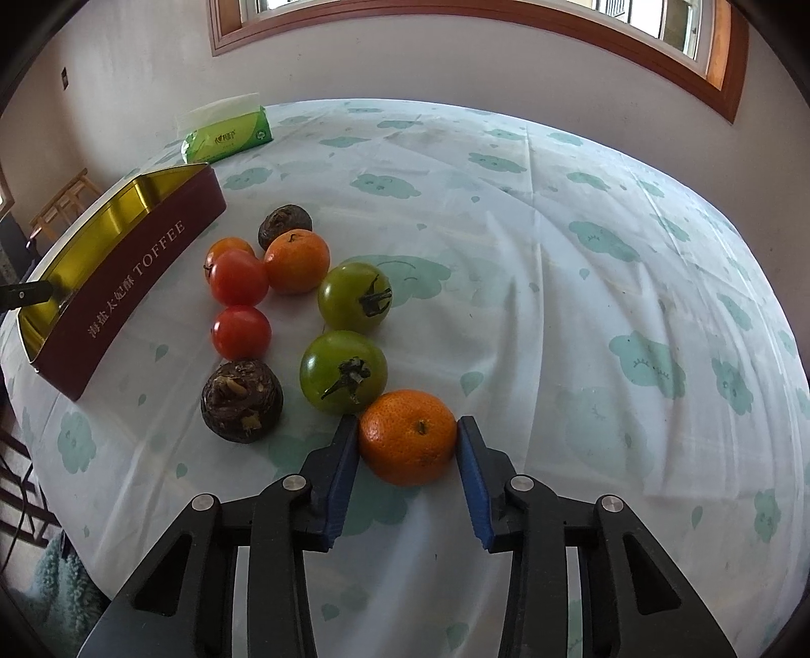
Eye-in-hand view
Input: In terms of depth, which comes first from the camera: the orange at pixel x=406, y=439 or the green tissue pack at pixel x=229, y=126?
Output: The orange
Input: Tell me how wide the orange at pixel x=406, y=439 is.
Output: Approximately 3.5 centimetres
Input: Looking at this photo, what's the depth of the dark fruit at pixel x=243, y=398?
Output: Approximately 11.8 centimetres
